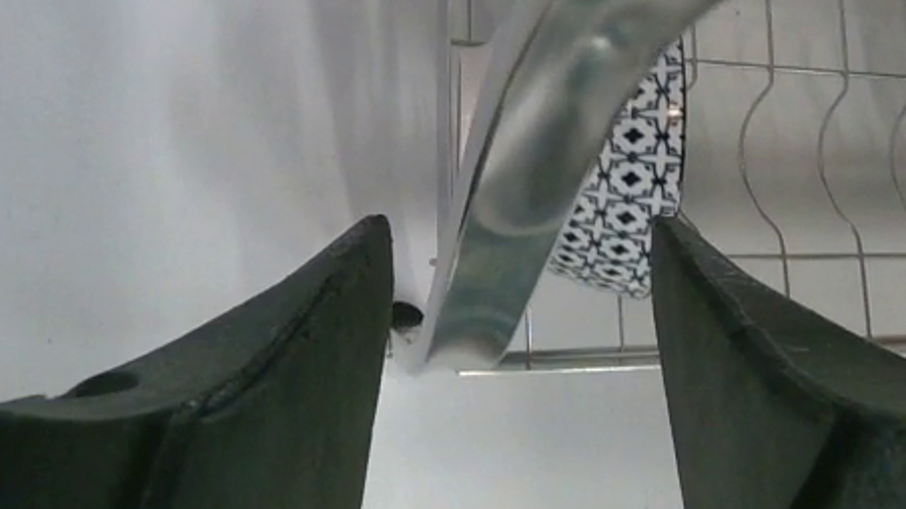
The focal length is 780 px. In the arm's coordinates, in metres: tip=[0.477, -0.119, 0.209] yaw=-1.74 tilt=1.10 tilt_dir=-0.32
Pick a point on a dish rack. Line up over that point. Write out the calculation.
Dish rack: at (852, 179)
Going straight down, the gripper lands at: (403, 271)
Gap right in the picture ≈ 0.230 m
Gap up in the picture ≈ 0.047 m
Picture right, in the arm's axes = (cos(yaw), sin(yaw)) = (cos(-1.74), sin(-1.74)) = (-0.168, -0.986)
Picture up, in the arm's axes = (-sin(yaw), cos(yaw)) = (0.986, -0.168)
Move = gap right × picture right + gap up × picture up = 0.230 × (-0.168, -0.986) + 0.047 × (0.986, -0.168) = (0.008, -0.235) m
Target = tip + move = (0.477, -0.119) + (0.008, -0.235) = (0.485, -0.354) m
Distance to move = √(0.008² + (-0.235)²) = 0.235 m
Already lined up (within 0.02 m)? 0.235 ≥ 0.02, so no
